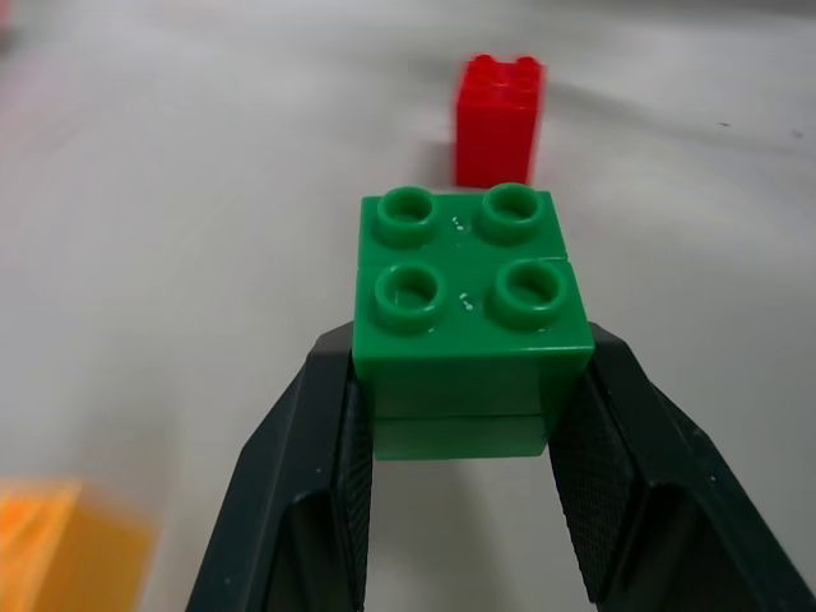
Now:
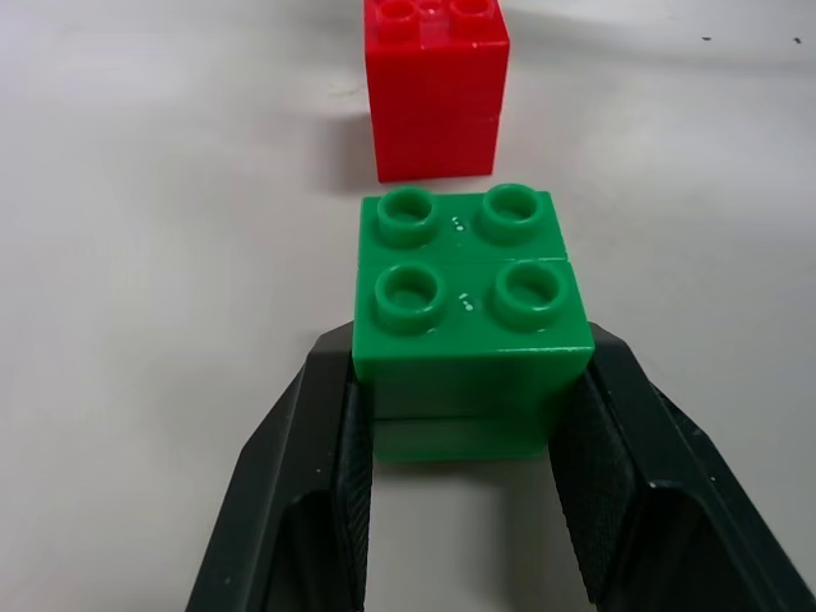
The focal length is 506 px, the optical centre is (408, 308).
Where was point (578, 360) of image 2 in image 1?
on the gripper
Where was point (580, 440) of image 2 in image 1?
on the gripper
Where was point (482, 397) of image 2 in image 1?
on the gripper
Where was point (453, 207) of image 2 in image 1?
on the gripper
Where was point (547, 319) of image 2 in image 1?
on the gripper
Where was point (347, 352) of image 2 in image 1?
on the gripper
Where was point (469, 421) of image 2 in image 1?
on the gripper
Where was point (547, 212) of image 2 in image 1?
on the gripper
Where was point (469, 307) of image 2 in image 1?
moved
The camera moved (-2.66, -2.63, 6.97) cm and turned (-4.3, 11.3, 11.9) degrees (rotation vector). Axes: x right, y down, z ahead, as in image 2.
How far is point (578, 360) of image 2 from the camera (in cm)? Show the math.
Match in image 1: it moves with the camera, so can't triangulate
Estimated depth ~ 6.9 cm
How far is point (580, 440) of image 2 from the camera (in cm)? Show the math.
Match in image 1: it moves with the camera, so can't triangulate
Estimated depth ~ 7.3 cm
